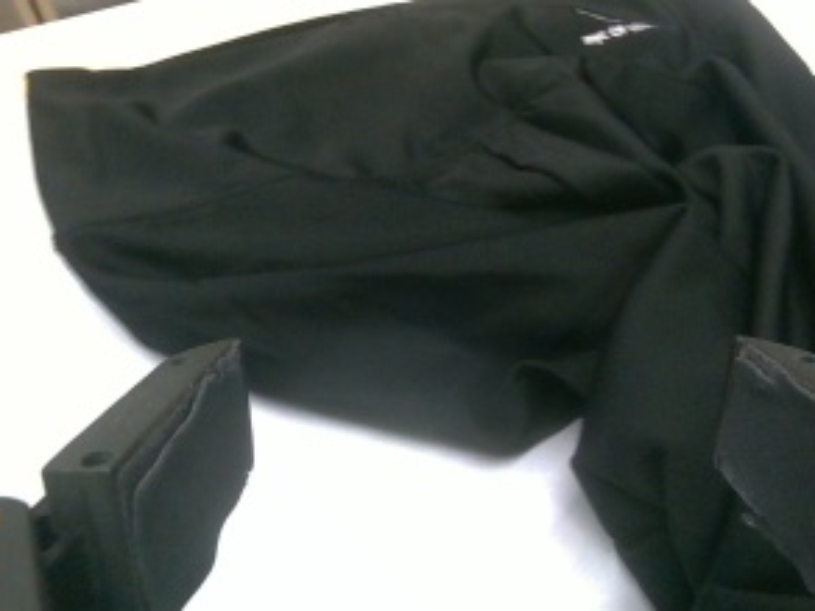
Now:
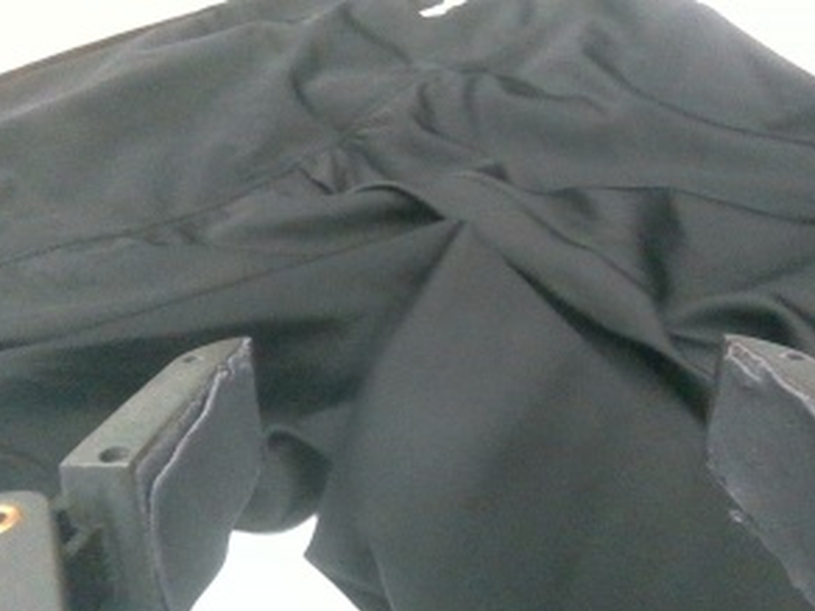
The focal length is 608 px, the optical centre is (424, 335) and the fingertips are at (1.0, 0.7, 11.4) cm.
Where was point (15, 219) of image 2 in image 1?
[251, 163]
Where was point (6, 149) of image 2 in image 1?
[234, 103]
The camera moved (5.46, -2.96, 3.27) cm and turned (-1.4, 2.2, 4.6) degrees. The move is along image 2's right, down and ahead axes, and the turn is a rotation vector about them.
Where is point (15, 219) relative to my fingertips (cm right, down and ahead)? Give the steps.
In image 1: (251, 163)
Lens distortion: small
Corrected for the turn = (251, 163) rotated by (1.4, -2.2, -4.6) degrees = (210, 160)
Shift in x = 210 - 15 = 195 px
Pixels from centre = 210 - 424 = -214 px
Depth = (focal length · move right - pixels from centre · move ahead) / shift = (608 · 5.46 - (-214) · 3.27) / 195 = (3319.68 - (-699.78)) / 195 = 4019.46 / 195 = 20.6 cm
Right of the camera ≈ -14.0 cm
Down from the camera ≈ -4.0 cm
From the fingertips = (right, down, depth) - fingertips = (-14.0, -4.0, 20.6) - (1.0, 0.7, 11.4) = (-15.0, -4.7, 9.2) cm
Would closing now pinch that exact spot? no
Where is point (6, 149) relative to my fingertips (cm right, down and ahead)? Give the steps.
In image 1: (234, 103)
Lens distortion: small
Corrected for the turn = (234, 103) rotated by (1.4, -2.2, -4.6) degrees = (187, 100)
Shift in x = 187 - 6 = 181 px
Pixels from centre = 187 - 424 = -237 px
Depth = (focal length · move right - pixels from centre · move ahead) / shift = (608 · 5.46 - (-237) · 3.27) / 181 = (3319.68 - (-774.99)) / 181 = 4094.67 / 181 = 22.6 cm
Right of the camera ≈ -15.7 cm
Down from the camera ≈ -7.0 cm
From the fingertips = (right, down, depth) - fingertips = (-15.7, -7.0, 22.6) - (1.0, 0.7, 11.4) = (-16.7, -7.7, 11.2) cm
Would closing now pinch that exact spot? no
